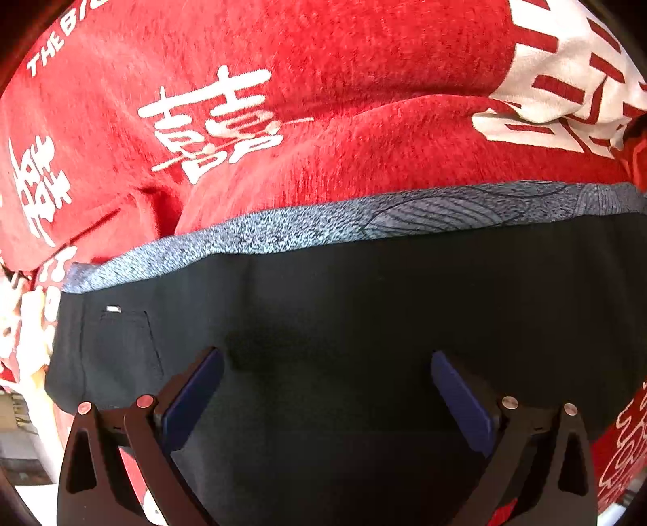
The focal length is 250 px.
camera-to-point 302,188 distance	17 cm
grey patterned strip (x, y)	364,221
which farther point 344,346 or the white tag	The white tag
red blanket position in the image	364,101
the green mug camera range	No green mug in this image
